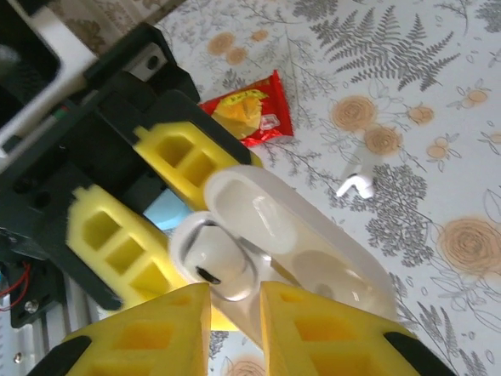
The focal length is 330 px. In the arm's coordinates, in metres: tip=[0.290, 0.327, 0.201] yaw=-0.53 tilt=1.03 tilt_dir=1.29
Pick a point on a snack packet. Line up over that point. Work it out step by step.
Snack packet: at (250, 112)
Going straight down, the gripper lands at: (236, 298)
Gap right in the image ≈ -0.046 m, ignoring height (the point only appears right of the landing spot because of the viewpoint)
Gap up in the image ≈ 0.214 m
Image right, in the arm's axes = (cos(yaw), sin(yaw)) = (cos(-0.53), sin(-0.53)) = (0.863, -0.506)
Image up, in the arm's axes = (-sin(yaw), cos(yaw)) = (0.506, 0.863)
Move = gap right · image right + gap up · image up = -0.046 · (0.863, -0.506) + 0.214 · (0.506, 0.863) = (0.069, 0.208) m
Target = tip + move = (0.290, 0.327) + (0.069, 0.208) = (0.359, 0.535) m
Distance to move = √(0.069² + 0.208²) = 0.219 m
Lined up to begin with (within 0.02 m)? 0.219 ≥ 0.02, so no
